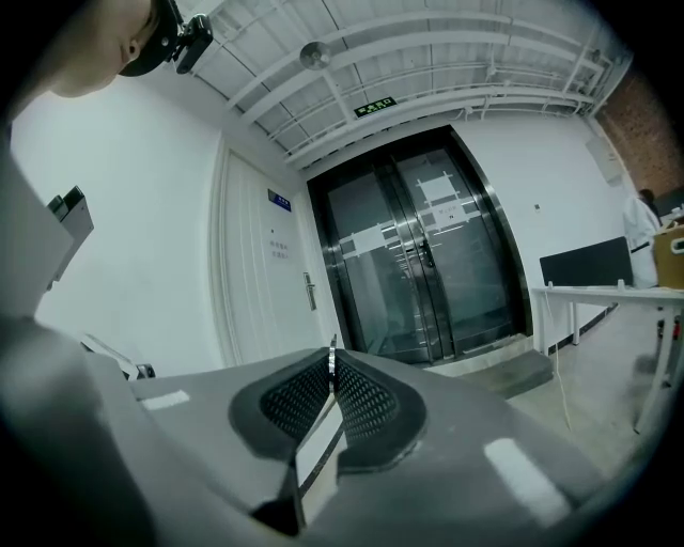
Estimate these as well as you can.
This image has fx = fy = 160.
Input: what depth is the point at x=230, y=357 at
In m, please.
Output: 0.544
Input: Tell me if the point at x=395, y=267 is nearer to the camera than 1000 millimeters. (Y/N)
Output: N.
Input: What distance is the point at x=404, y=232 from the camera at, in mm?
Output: 1493
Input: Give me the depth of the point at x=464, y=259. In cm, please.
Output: 127.4
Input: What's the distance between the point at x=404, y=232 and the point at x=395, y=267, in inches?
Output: 14.1
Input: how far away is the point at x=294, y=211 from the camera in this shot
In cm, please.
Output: 145.5
